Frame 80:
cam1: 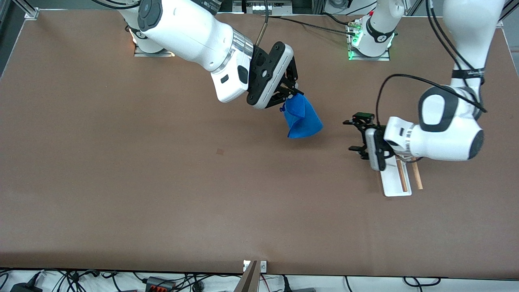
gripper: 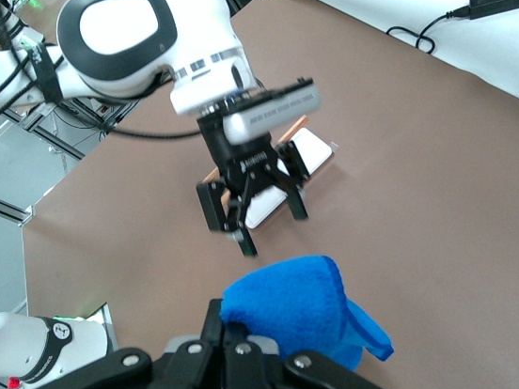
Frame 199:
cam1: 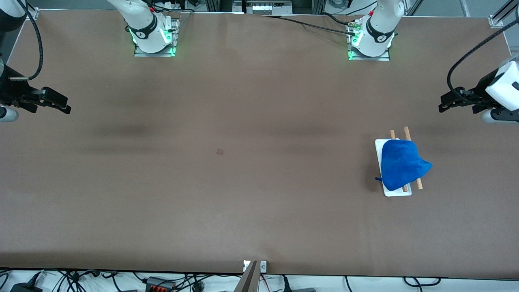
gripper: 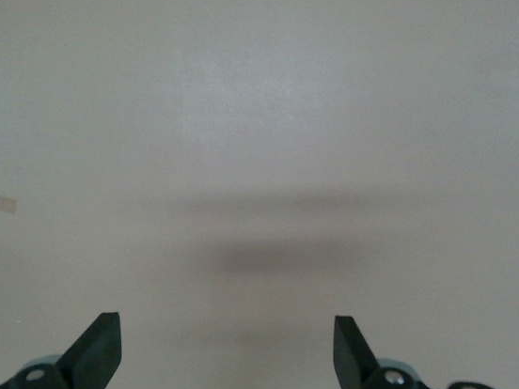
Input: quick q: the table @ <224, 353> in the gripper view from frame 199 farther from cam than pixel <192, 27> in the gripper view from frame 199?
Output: Yes
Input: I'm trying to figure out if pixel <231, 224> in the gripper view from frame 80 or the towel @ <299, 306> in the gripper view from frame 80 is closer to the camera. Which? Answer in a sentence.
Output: That's the towel @ <299, 306> in the gripper view from frame 80.
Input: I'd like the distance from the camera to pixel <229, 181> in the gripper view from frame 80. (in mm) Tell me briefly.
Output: Looks like 436 mm.
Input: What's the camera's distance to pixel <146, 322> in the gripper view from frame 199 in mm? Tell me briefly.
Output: Around 585 mm.
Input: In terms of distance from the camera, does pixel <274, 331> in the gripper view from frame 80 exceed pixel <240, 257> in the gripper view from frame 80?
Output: No
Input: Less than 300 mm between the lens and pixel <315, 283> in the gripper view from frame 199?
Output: No
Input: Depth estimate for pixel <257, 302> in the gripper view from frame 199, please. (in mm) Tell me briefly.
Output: About 579 mm from the camera.
